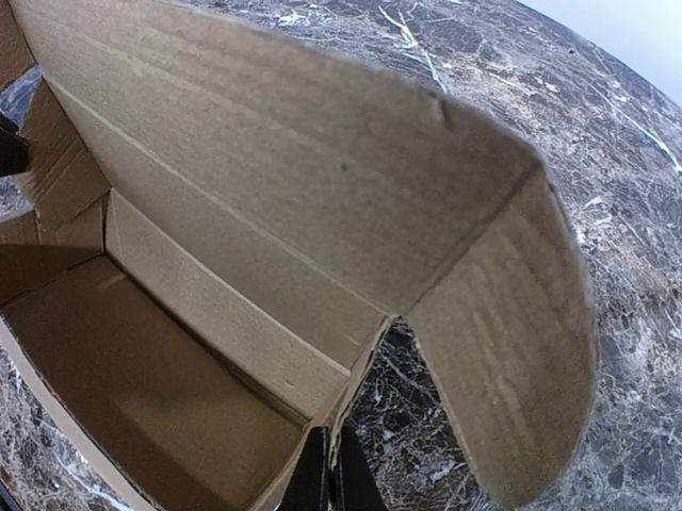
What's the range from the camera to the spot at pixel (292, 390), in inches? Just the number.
6.9

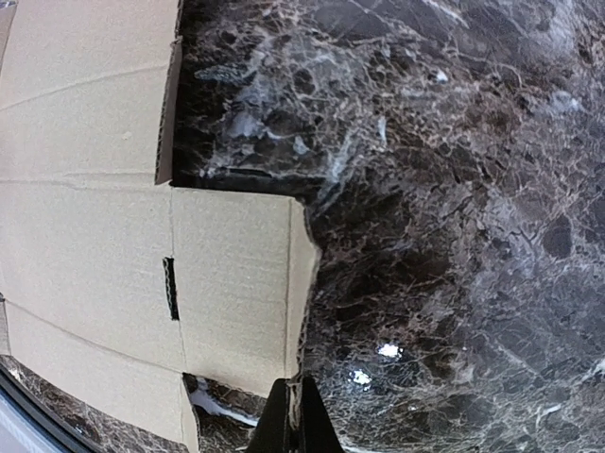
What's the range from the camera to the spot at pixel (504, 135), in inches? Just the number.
3.9

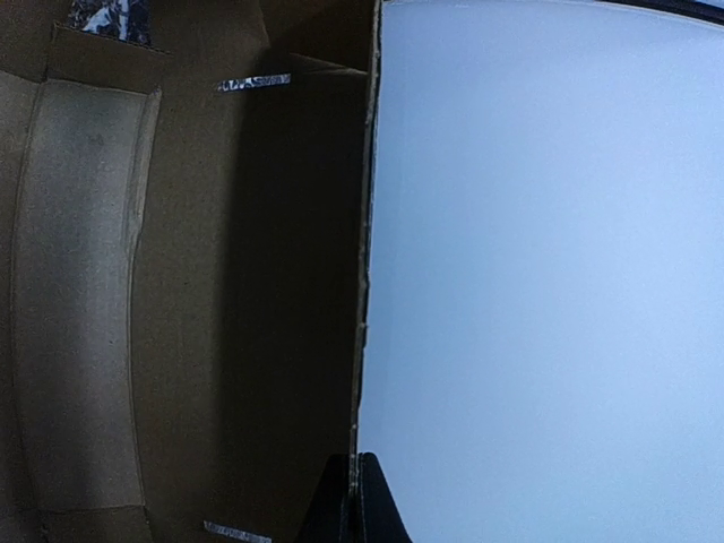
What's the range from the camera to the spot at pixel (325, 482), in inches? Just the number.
3.0

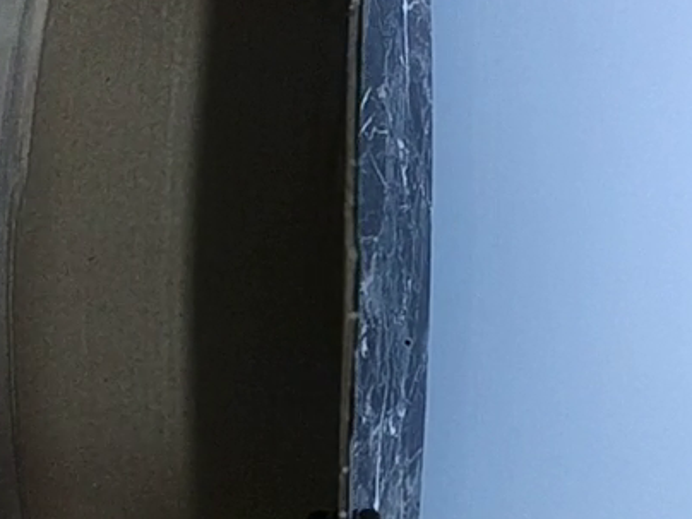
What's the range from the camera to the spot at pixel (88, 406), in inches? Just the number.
6.0

